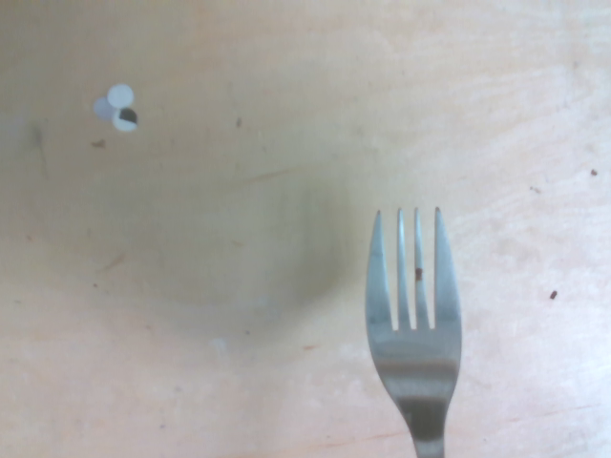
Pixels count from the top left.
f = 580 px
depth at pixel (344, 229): 21 cm
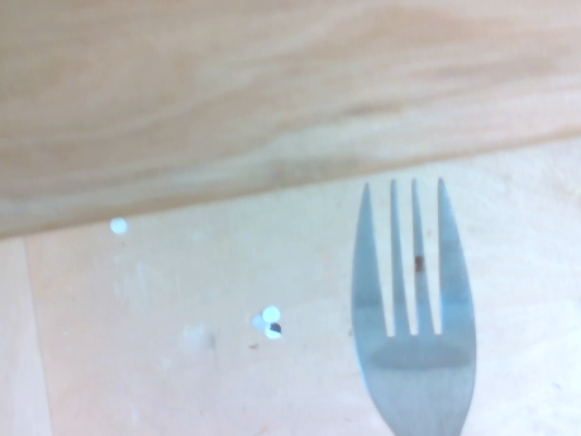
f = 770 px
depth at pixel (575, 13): 21 cm
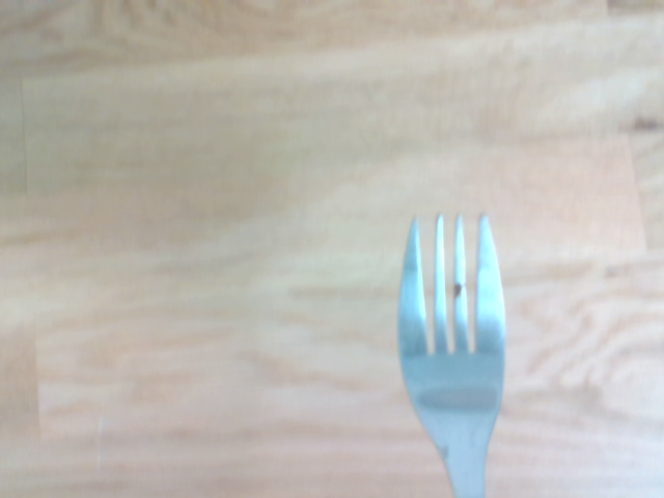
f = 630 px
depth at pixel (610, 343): 25 cm
